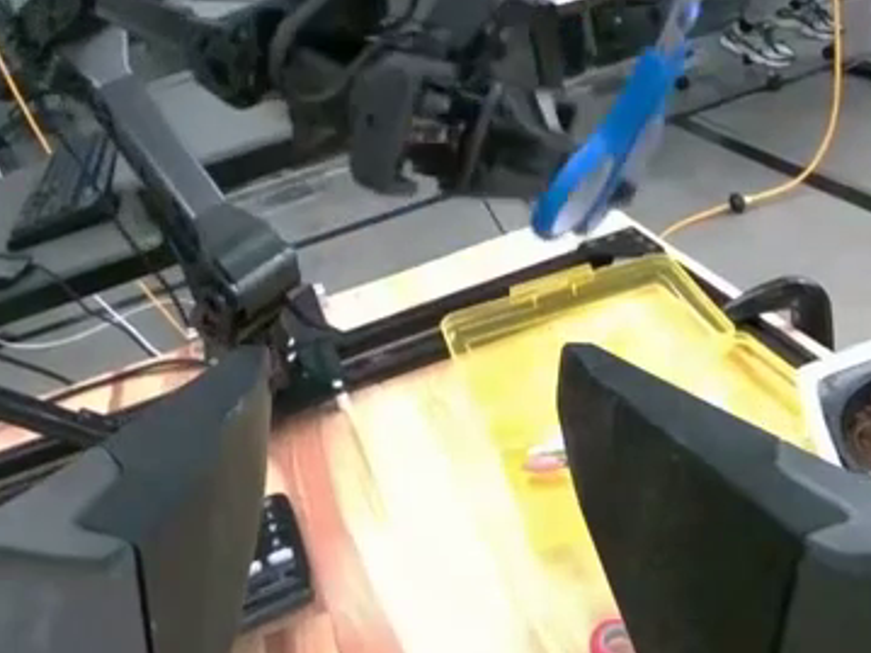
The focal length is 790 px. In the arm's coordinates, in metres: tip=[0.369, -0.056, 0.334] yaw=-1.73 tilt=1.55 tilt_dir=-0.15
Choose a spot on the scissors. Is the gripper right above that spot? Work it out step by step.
Scissors: pixel (590, 183)
Spot straight below the gripper: below the picture
Gap right in the picture ~ 0.080 m
Gap up in the picture ~ 0.241 m
Picture right, in the arm's axes = (cos(yaw), sin(yaw)) = (cos(-1.73), sin(-1.73)) = (-0.159, -0.987)
Picture up, in the arm's axes = (-sin(yaw), cos(yaw)) = (0.987, -0.159)
Move = gap right * picture right + gap up * picture up = 0.080 * (-0.159, -0.987) + 0.241 * (0.987, -0.159) = (0.225, -0.117) m
Goal = tip + move = (0.369, -0.056) + (0.225, -0.117) = (0.594, -0.173) m
Length of the move = sqrt(0.225**2 + (-0.117)**2) = 0.254 m
Lined up (within 0.02 m)? 0.254 >= 0.02, so no
